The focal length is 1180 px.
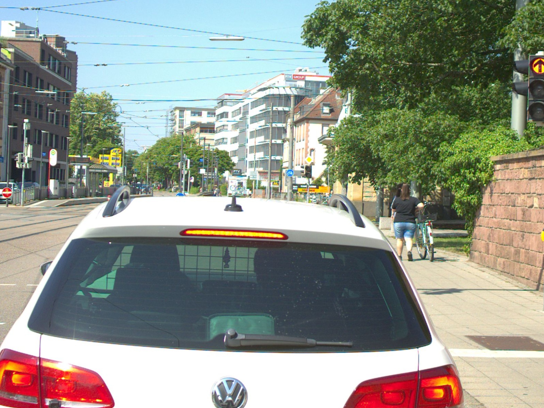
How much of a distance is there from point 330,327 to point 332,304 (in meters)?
0.07

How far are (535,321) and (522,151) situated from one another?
8.57 metres

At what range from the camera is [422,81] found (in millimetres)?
29308

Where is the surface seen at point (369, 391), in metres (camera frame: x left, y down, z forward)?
(-0.30, 0.58, 3.67)

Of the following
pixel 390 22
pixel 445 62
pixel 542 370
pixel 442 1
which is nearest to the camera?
pixel 542 370

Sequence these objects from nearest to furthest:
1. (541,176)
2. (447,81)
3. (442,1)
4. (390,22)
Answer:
(541,176), (442,1), (390,22), (447,81)

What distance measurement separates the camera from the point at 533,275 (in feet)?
61.5

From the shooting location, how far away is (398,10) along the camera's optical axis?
24725 millimetres

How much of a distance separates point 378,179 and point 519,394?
5068 centimetres

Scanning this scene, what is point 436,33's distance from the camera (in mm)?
26598

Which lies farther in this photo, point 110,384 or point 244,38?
point 244,38

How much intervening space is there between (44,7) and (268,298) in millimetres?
24635

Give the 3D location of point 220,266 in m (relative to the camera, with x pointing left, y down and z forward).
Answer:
(0.17, 0.21, 3.98)

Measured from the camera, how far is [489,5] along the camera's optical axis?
24.0 m

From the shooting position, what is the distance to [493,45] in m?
27.1

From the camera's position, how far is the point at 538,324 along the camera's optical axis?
13.5 m

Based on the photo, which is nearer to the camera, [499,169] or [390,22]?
[499,169]

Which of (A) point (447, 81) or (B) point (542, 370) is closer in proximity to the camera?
(B) point (542, 370)

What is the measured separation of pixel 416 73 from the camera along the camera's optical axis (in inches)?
1150

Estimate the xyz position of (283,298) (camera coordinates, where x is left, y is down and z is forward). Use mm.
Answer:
(-34, 291, 3667)

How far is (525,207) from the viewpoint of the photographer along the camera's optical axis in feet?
64.4

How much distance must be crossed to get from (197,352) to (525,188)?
16.5m

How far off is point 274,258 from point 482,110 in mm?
37688
